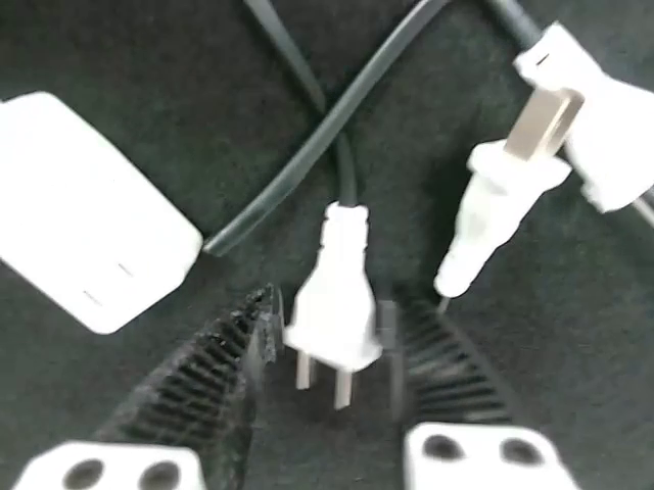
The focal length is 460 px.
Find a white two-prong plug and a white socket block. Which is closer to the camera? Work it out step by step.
White two-prong plug: pixel (332, 322), depth ≈ 11.9 cm
White socket block: pixel (93, 209), depth ≈ 9.6 cm
Depths: 9.6 < 11.9
Closer to the camera: white socket block
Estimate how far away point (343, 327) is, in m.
0.118
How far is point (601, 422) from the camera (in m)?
0.151
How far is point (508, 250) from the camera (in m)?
0.121
